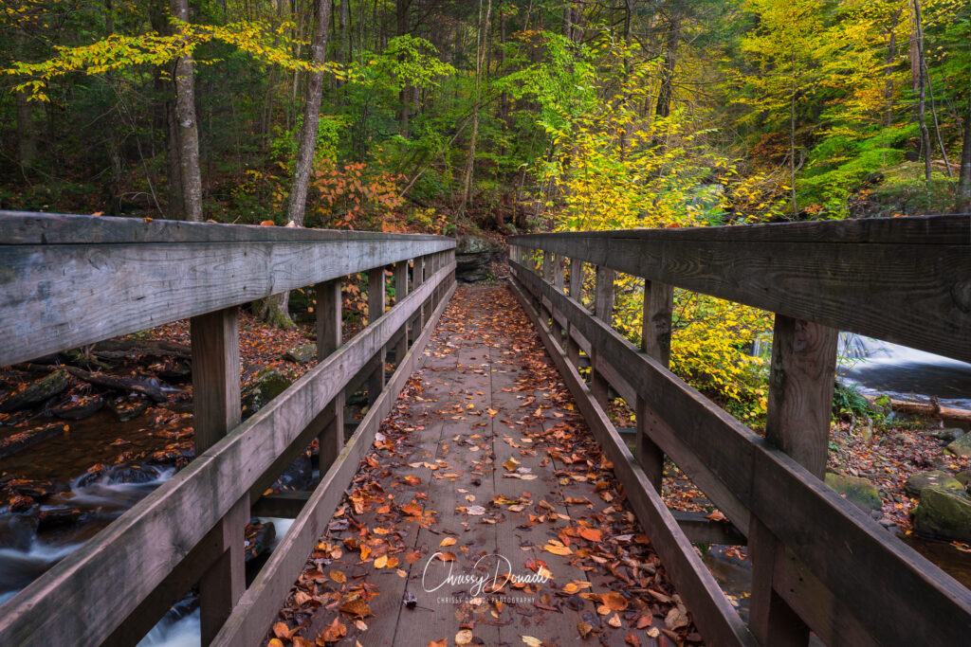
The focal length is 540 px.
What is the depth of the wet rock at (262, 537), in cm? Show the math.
Edge pixels: (252, 518), (252, 560)
True span ≈ 31.7 cm
Apparent span = 560 - 518 = 42 px
Depth = focal length · true span / apparent span = 540 · 31.7 / 42 = 407.6 cm
